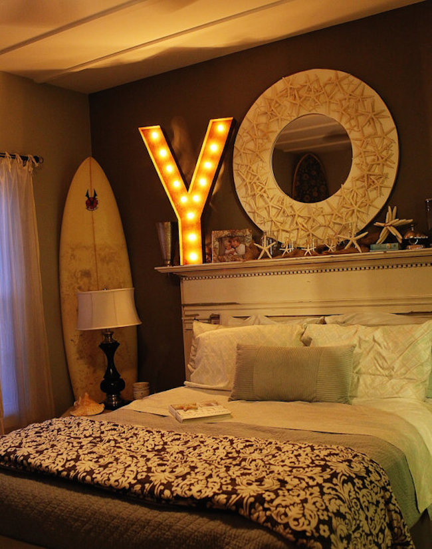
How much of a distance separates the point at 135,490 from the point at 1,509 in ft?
1.86

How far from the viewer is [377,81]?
3.42 meters

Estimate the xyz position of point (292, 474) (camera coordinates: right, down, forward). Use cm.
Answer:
(23, 61, 185)

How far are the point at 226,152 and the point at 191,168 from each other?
11.3 inches

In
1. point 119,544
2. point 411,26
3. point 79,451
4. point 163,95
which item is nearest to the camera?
point 119,544

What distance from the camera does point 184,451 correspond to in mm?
2156

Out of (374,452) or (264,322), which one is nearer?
(374,452)

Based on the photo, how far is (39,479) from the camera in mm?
2152

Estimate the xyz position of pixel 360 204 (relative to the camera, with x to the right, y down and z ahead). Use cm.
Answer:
(82, -40, 347)

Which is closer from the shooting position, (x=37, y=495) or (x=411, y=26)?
(x=37, y=495)

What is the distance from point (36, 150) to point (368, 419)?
2.90m

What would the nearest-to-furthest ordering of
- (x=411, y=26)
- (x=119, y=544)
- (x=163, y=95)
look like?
(x=119, y=544)
(x=411, y=26)
(x=163, y=95)

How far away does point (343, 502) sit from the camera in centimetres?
174

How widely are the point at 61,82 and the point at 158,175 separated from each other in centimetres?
98

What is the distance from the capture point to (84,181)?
4.29 metres

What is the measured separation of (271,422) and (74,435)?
808 millimetres

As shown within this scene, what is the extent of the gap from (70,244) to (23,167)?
1.98 feet

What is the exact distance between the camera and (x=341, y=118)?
353cm

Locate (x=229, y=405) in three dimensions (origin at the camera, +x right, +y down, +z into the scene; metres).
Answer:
(0.06, 0.62, 2.89)

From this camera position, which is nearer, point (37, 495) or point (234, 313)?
point (37, 495)

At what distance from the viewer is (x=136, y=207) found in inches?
174

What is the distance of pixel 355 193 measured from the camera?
11.4 feet

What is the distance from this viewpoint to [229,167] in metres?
3.97
